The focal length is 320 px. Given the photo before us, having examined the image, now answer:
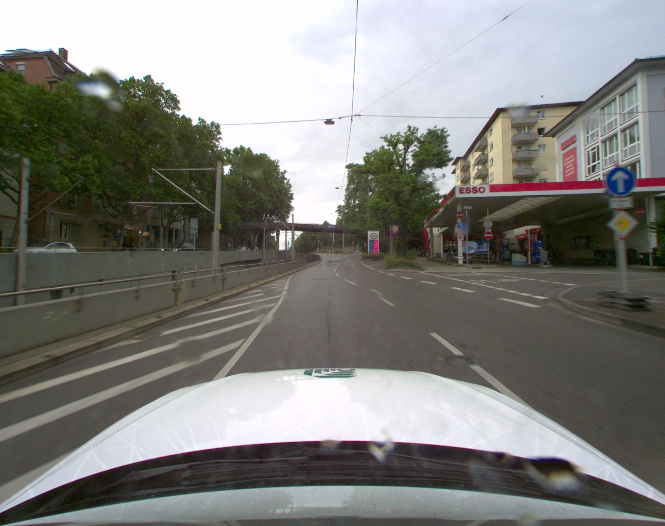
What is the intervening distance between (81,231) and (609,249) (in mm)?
54041

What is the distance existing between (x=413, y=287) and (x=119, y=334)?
9.99 m

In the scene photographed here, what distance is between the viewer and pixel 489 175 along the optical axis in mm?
58725

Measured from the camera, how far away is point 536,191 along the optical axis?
24180mm

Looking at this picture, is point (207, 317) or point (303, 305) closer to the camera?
point (207, 317)

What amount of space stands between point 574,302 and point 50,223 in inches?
1411

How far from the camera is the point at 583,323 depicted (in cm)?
615

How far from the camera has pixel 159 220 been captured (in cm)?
5066

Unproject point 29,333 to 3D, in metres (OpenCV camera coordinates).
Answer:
(-4.46, 1.02, 4.61)

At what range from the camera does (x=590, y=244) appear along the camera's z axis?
32.7 metres

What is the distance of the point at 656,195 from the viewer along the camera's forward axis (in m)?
25.5

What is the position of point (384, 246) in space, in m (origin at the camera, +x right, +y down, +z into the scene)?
(8.68, -2.73, 53.58)

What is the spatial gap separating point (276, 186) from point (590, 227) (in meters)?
58.0

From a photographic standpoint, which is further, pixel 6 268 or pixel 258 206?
pixel 258 206

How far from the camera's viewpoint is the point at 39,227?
106 feet

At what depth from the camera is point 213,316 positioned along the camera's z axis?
314 inches

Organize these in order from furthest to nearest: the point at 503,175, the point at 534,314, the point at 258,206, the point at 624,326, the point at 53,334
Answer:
the point at 258,206
the point at 503,175
the point at 534,314
the point at 624,326
the point at 53,334

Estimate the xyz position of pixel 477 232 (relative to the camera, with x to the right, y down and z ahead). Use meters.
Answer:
(23.41, -4.91, 51.91)

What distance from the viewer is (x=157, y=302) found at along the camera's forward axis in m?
7.87

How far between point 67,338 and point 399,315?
6311 mm

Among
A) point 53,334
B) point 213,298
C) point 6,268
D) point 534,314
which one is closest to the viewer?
point 53,334

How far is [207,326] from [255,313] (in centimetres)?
166

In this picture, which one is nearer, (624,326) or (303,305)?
(624,326)
